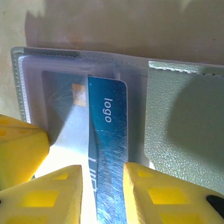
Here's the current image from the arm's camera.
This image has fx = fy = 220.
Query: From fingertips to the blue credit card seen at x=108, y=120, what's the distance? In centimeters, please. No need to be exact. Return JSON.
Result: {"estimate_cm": 2}
